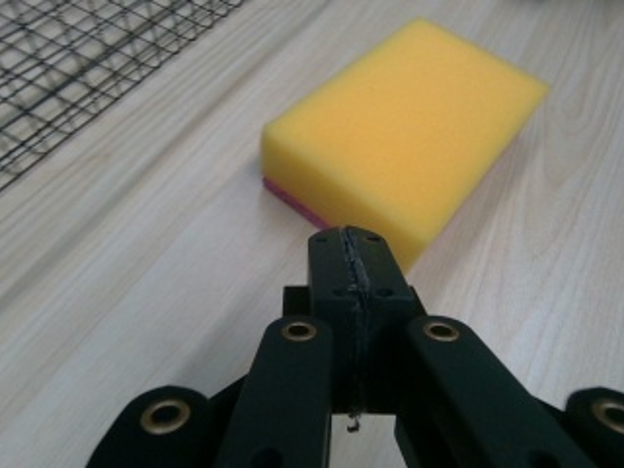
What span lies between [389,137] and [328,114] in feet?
0.078

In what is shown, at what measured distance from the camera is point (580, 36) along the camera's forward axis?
0.840 feet

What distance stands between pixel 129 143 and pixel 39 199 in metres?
0.041

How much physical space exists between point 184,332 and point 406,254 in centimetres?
7.8

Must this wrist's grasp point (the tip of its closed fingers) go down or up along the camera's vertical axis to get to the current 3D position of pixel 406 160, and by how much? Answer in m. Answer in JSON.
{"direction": "up", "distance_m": 0.033}

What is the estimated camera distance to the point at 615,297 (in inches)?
6.50

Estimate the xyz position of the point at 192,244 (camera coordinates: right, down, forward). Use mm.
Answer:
(-44, 4, 156)

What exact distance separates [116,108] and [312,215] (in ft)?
0.335

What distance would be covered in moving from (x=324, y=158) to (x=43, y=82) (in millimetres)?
139

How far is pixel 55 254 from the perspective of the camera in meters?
0.148

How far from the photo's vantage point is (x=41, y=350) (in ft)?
0.430

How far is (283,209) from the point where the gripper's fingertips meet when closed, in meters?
0.061

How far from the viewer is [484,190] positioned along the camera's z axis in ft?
0.607

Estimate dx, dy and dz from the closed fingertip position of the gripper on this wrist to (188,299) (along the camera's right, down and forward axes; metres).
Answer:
(-0.051, 0.015, 0.032)

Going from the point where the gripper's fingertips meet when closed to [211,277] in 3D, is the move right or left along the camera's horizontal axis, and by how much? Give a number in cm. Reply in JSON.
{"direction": "left", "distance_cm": 4.4}

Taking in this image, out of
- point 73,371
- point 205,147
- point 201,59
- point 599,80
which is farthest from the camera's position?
point 599,80

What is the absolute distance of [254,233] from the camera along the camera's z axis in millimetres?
161

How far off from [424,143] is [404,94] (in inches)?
1.00

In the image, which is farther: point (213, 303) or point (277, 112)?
point (277, 112)

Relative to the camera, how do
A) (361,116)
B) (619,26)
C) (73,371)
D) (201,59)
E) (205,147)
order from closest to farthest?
(73,371) < (361,116) < (205,147) < (201,59) < (619,26)

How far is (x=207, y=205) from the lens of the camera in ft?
0.542

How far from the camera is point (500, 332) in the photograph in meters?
0.152

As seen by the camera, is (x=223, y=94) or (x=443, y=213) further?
(x=223, y=94)

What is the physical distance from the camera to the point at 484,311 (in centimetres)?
15.6

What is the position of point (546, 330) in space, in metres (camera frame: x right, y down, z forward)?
(0.086, 0.035, 0.155)

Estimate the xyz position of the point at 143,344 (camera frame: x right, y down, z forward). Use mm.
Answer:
(-55, 36, 136)

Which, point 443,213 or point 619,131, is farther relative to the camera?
point 619,131
